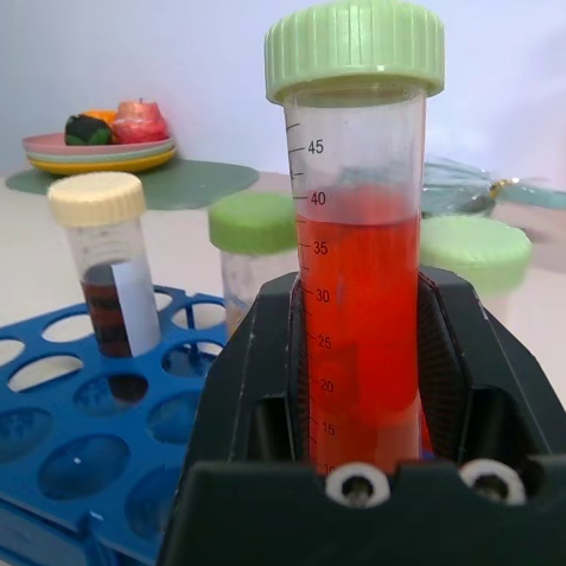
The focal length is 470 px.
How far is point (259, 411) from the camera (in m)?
0.065
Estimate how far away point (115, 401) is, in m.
0.187
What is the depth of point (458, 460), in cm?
7.0
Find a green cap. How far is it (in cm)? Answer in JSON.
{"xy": [347, 38], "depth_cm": 7.1}
